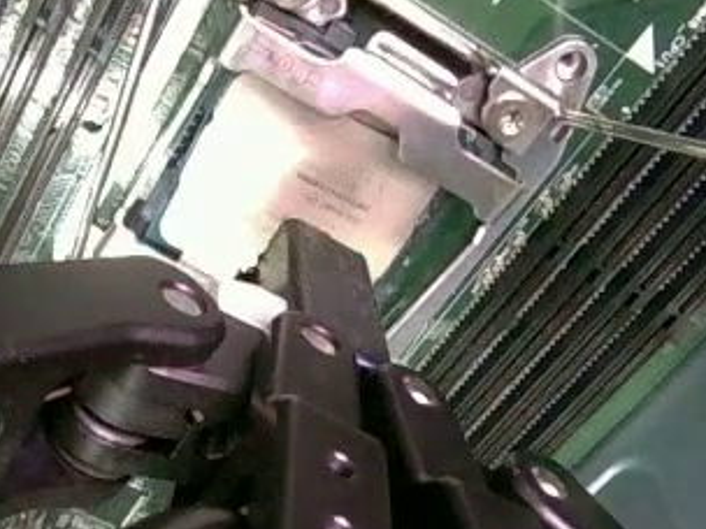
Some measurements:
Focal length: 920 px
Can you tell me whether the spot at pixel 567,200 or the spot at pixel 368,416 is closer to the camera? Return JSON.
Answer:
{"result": "spot at pixel 368,416"}
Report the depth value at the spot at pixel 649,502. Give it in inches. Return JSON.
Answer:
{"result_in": 7.8}
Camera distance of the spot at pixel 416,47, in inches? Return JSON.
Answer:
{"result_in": 6.6}
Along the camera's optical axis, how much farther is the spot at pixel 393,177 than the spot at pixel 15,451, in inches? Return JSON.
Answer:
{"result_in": 2.9}
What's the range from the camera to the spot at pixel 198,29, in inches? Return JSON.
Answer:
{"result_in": 6.5}
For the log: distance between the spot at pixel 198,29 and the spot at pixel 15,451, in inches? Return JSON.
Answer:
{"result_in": 3.6}
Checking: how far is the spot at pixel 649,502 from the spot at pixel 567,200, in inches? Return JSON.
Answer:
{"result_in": 2.6}
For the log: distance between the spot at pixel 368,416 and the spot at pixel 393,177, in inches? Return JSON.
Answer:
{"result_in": 2.4}
